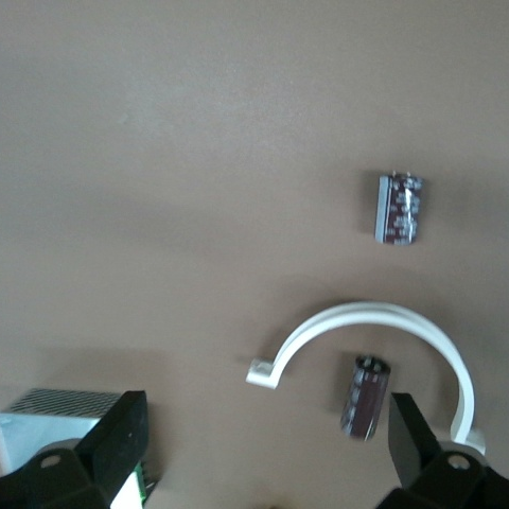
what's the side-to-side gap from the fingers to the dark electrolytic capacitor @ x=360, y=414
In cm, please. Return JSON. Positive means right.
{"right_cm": 6.3}

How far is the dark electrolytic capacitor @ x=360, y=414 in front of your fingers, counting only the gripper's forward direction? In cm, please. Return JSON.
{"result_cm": 15.6}

